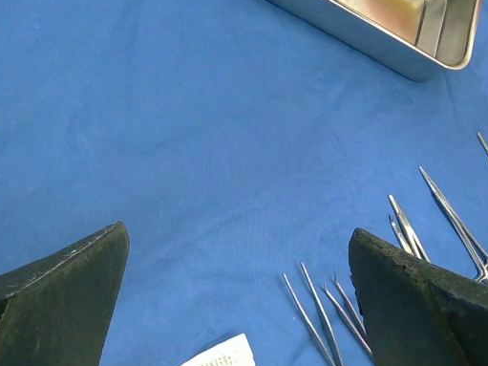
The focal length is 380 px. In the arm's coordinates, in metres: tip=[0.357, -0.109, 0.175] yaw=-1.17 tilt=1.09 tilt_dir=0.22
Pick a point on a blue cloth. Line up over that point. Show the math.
Blue cloth: at (139, 92)
Where the gripper would land: (174, 249)
Error right in the picture ≈ -0.033 m
Error up in the picture ≈ 0.127 m
Picture right, in the arm's axes = (cos(yaw), sin(yaw)) = (cos(-1.17), sin(-1.17)) = (0.390, -0.921)
Picture up, in the arm's axes = (-sin(yaw), cos(yaw)) = (0.921, 0.390)
Move = error right * picture right + error up * picture up = -0.033 * (0.390, -0.921) + 0.127 * (0.921, 0.390) = (0.104, 0.080) m
New position = tip + move = (0.357, -0.109) + (0.104, 0.080) = (0.461, -0.029) m
Distance to move = sqrt(0.104^2 + 0.080^2) = 0.131 m
Already lined up (within 0.02 m)? 0.131 >= 0.02, so no
